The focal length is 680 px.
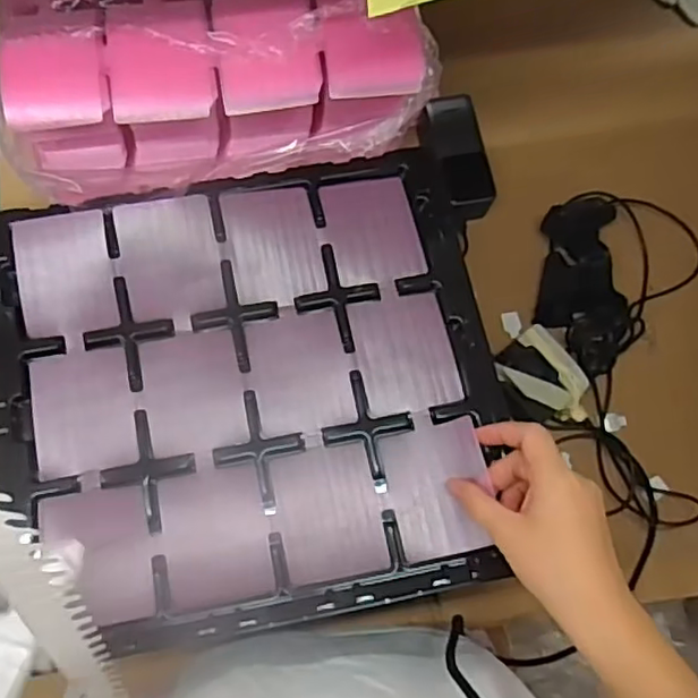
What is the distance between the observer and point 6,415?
0.48 meters

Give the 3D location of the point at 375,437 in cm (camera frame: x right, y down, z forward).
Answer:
(1.9, 6.5, 50.5)

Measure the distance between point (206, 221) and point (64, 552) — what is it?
9.92 inches

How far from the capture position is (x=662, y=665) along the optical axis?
0.39 m

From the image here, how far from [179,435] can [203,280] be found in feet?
0.39

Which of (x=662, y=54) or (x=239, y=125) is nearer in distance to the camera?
(x=239, y=125)

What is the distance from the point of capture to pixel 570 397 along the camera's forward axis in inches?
26.49

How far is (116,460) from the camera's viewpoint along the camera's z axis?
0.48 meters

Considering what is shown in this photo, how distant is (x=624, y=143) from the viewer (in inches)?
31.60

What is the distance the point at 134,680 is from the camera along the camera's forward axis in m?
0.56

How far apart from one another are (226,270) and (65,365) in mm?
140

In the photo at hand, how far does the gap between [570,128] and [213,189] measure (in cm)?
45.1

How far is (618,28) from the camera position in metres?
0.82

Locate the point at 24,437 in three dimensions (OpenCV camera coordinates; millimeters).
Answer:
(-235, 65, 476)

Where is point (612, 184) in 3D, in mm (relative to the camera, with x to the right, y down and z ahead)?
(293, -185, 785)

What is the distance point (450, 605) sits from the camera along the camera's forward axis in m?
0.65

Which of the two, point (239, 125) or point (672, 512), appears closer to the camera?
point (239, 125)

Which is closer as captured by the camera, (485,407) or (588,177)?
(485,407)

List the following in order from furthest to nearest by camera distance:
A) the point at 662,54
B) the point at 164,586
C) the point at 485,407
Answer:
the point at 662,54, the point at 485,407, the point at 164,586

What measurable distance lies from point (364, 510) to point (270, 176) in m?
0.27

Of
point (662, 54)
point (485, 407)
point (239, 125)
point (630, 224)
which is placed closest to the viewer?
point (485, 407)

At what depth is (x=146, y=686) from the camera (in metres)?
0.56

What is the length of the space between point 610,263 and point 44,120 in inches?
22.23
